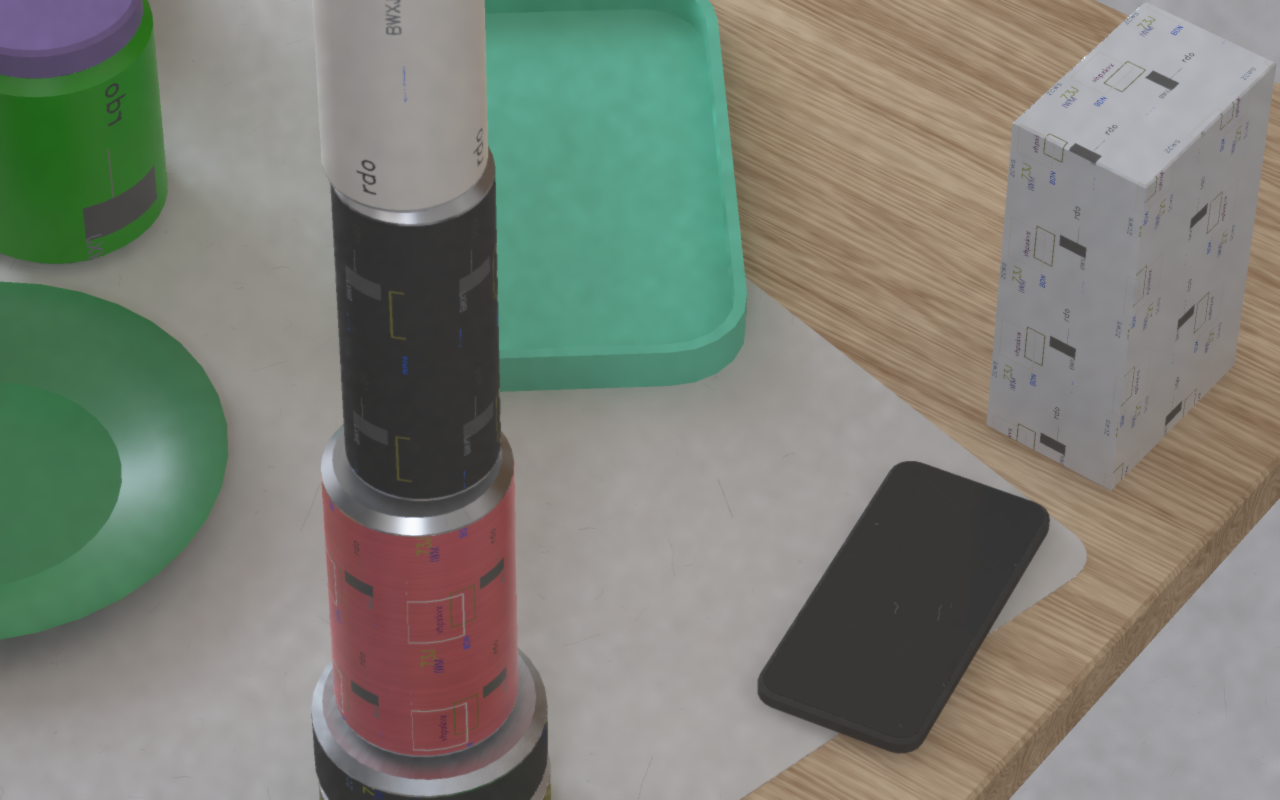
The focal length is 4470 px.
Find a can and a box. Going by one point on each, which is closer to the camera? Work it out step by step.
Can: pixel (421, 608), depth ~ 152.8 cm
Box: pixel (1127, 242), depth ~ 169.3 cm
Depths: 152.8 < 169.3
Closer to the camera: can
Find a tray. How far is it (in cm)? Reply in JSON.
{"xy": [612, 194], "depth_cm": 190.2}
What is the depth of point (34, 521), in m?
1.761
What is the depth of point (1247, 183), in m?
1.754
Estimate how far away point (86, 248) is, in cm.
186.2
